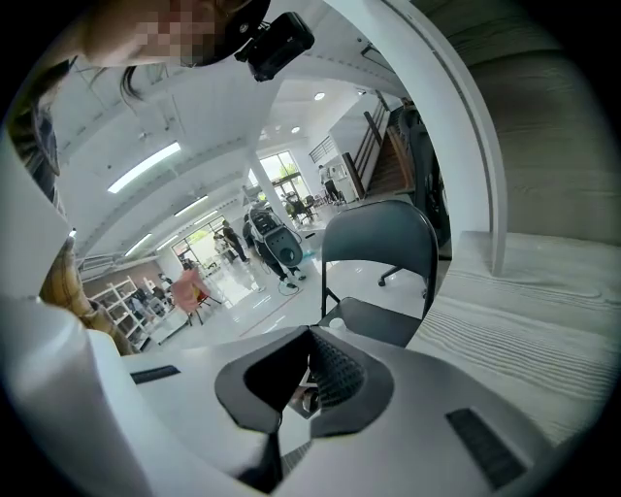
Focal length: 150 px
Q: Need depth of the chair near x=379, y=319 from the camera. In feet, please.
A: 1.6 feet
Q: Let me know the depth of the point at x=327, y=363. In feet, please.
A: 0.3 feet
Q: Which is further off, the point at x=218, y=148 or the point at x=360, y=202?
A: the point at x=360, y=202
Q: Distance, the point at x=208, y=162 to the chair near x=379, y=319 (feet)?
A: 12.3 feet
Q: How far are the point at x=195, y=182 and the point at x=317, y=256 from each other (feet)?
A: 11.2 feet
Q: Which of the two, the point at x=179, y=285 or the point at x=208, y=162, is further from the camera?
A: the point at x=208, y=162
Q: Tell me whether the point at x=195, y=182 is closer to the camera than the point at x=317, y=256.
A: no
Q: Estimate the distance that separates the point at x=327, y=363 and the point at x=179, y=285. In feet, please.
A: 9.1 feet
